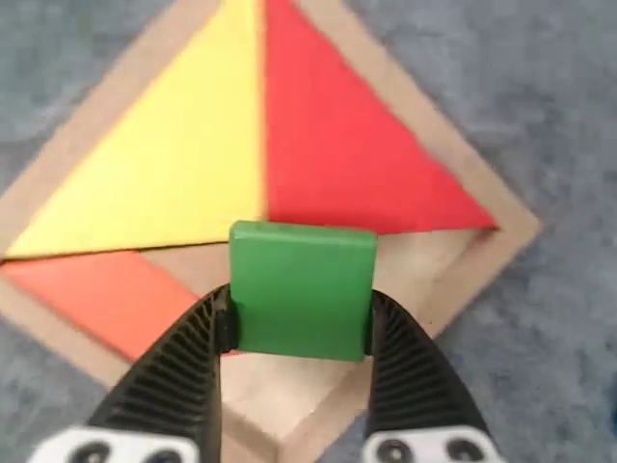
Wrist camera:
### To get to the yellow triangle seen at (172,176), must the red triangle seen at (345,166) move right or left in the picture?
left

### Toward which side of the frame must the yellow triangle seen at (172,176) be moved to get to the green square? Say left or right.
right

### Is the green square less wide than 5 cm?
Yes

